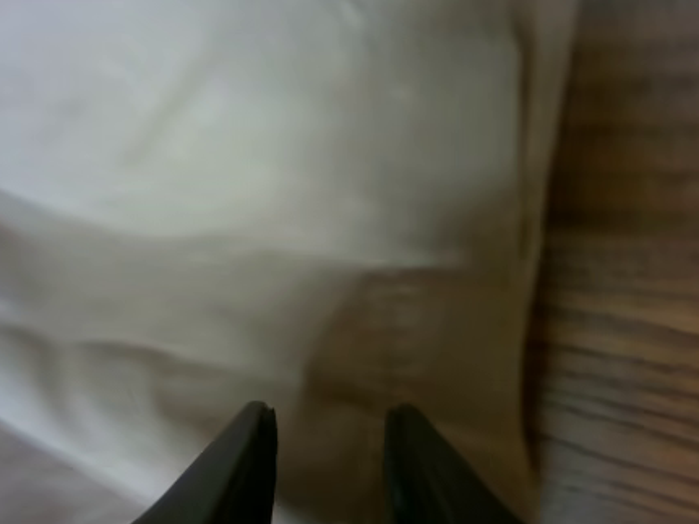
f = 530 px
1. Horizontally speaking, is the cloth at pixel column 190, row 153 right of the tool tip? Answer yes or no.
no
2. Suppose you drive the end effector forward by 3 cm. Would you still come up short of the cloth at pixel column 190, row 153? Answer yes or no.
yes
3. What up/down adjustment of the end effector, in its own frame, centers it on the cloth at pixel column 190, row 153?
up: 3.2 cm
